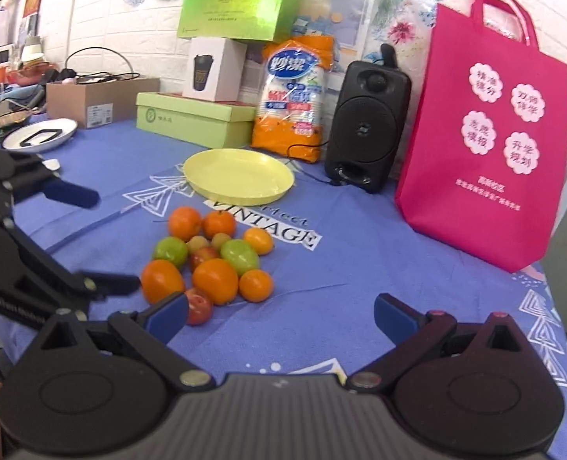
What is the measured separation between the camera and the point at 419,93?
1.596 feet

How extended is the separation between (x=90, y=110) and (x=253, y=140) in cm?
44.3

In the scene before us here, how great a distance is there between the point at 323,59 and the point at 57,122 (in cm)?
69.1

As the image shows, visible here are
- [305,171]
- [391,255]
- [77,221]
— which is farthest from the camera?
[305,171]

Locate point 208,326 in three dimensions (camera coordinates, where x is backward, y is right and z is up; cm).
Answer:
(-23.7, -6.4, -8.4)

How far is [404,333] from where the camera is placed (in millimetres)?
96

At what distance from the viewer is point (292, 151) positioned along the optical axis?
23.12 inches

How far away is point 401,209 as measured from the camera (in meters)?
0.44

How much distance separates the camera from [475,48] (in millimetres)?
352

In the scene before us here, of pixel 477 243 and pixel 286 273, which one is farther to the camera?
pixel 477 243

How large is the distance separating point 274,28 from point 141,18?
554mm

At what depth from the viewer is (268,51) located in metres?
0.54

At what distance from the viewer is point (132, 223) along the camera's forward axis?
0.33 meters

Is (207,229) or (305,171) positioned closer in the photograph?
(207,229)

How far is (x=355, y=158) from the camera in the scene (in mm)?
512

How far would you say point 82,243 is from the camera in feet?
0.91

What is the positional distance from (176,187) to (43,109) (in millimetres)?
816

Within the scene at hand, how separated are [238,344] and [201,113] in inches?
19.26

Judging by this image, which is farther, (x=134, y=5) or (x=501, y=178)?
(x=134, y=5)

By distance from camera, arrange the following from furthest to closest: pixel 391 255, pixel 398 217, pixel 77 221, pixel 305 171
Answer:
pixel 305 171 > pixel 398 217 > pixel 391 255 > pixel 77 221

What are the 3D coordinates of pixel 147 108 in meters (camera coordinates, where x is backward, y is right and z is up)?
(-0.609, -0.330, 0.293)

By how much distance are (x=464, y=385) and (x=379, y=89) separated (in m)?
0.51

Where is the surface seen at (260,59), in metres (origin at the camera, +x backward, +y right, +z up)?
(-0.622, -0.056, 0.416)
